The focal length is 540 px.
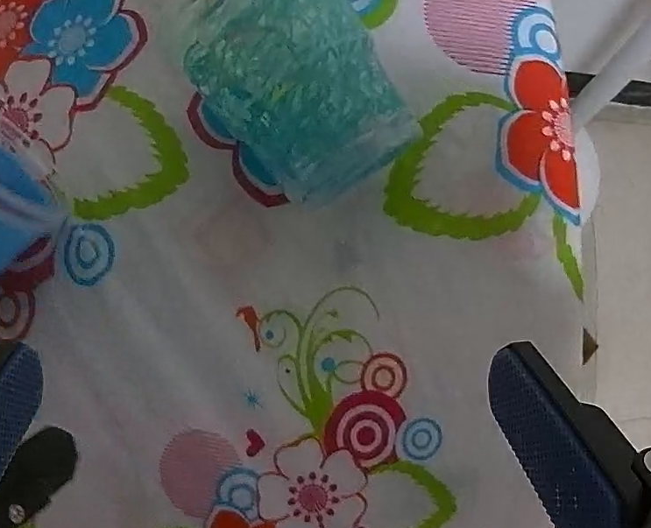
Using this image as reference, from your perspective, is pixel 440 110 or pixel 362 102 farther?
pixel 440 110

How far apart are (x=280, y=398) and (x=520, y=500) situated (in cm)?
10.5

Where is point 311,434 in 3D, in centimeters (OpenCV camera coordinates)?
(-0.4, 6.5, 19.7)

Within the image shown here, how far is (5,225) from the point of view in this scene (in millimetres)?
164

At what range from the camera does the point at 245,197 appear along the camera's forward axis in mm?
213

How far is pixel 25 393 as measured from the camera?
10.0cm

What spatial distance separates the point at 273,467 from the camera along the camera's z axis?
19.5 cm

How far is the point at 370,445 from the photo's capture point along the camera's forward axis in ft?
0.64

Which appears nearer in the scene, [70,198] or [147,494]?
[147,494]

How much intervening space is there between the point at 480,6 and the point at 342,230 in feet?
0.42

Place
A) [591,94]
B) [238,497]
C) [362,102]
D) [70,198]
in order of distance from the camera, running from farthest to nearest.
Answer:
[591,94] > [70,198] > [238,497] > [362,102]

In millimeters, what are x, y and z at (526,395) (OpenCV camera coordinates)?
(41, 27, 103)

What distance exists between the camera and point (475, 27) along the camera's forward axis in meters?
0.23

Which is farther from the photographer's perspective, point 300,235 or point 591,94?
point 591,94

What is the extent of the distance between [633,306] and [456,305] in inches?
36.51

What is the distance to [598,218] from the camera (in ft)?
3.17

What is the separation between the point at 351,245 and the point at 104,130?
0.391 ft

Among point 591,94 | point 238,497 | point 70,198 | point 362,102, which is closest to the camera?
point 362,102

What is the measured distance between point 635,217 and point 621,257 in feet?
0.30

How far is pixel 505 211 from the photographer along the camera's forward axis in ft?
0.69

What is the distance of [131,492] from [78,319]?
2.94 inches

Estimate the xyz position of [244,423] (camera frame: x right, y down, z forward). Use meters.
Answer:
(-0.030, 0.061, 0.198)

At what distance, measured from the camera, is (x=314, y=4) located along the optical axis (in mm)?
159
